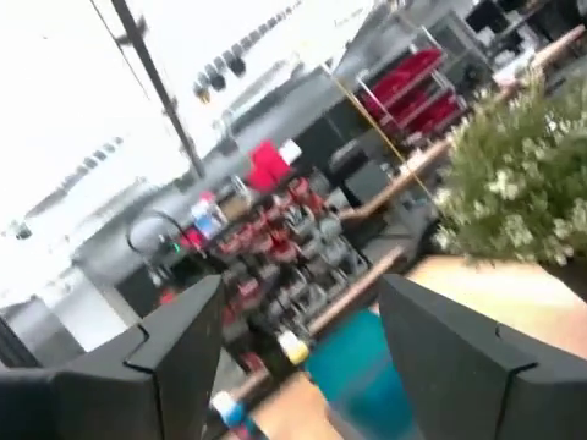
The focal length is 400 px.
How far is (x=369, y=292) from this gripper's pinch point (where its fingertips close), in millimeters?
725

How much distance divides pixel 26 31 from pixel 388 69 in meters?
3.548

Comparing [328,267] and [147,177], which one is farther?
[147,177]

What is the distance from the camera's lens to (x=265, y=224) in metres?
2.371

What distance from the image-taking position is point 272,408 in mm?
706

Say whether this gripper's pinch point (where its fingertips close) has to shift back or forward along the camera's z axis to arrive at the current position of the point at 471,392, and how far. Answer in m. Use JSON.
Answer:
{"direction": "back", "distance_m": 0.040}

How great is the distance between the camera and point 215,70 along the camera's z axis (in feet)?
12.485

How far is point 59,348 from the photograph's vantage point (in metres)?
3.949

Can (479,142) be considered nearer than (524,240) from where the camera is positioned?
No

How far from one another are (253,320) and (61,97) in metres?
3.123

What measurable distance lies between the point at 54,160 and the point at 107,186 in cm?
63.1

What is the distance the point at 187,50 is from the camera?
3468mm

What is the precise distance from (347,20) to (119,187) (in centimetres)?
307.1

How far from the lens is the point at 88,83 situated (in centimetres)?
306.8

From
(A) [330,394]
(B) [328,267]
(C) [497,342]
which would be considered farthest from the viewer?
(B) [328,267]

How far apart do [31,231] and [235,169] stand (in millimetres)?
2239

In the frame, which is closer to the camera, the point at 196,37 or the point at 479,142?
the point at 479,142

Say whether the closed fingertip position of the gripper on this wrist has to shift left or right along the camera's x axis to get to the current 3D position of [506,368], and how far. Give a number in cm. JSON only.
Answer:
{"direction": "right", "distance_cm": 3.0}

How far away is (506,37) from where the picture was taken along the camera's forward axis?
4453 millimetres

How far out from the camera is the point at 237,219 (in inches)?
95.25

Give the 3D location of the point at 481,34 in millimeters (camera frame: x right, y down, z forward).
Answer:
(2047, -2032, 4510)

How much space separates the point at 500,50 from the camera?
4.326m

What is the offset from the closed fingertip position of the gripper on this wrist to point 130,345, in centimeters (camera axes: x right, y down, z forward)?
(-2.9, 0.2, -4.5)

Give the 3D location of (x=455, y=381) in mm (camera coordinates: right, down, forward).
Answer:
(29, 29, 74)

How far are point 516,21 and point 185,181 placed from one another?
4.029 m

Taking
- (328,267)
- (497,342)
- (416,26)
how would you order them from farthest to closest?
(416,26) > (328,267) > (497,342)

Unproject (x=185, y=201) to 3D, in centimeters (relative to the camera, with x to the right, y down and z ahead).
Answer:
(-126.0, -21.9, 451.9)
